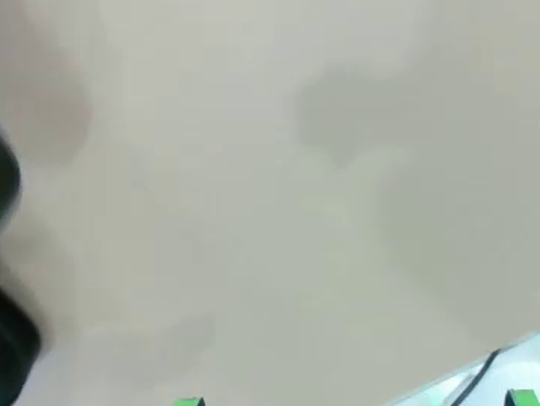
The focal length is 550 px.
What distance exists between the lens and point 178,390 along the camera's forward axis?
0.37 metres

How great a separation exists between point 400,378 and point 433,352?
0.099ft

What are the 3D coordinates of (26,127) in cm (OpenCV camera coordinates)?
(-14.6, -4.6, 30.6)

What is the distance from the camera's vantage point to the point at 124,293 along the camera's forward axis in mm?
344

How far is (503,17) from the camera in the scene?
24.7 cm

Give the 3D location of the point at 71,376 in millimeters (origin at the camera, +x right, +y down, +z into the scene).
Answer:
(-153, 126, 382)

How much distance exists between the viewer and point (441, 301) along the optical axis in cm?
31.7

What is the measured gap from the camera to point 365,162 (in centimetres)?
28.8

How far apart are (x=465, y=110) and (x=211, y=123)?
13.3cm

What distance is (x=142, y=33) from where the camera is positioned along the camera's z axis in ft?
0.91

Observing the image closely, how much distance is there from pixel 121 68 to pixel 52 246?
127mm

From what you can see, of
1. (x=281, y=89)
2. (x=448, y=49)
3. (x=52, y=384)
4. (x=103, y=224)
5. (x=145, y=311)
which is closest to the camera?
(x=448, y=49)

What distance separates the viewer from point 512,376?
1.516ft

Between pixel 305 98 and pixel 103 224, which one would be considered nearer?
pixel 305 98

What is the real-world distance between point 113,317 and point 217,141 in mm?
145

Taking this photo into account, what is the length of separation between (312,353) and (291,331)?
2.2 cm

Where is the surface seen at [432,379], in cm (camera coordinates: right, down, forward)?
(10.7, 11.8, 34.3)

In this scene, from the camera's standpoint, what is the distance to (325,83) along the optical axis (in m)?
0.28

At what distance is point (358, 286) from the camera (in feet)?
1.05

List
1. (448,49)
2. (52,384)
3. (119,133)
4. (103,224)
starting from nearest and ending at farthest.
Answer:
(448,49) → (119,133) → (103,224) → (52,384)

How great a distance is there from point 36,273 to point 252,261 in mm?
151

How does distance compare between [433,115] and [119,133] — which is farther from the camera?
[119,133]

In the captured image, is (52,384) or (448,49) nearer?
(448,49)
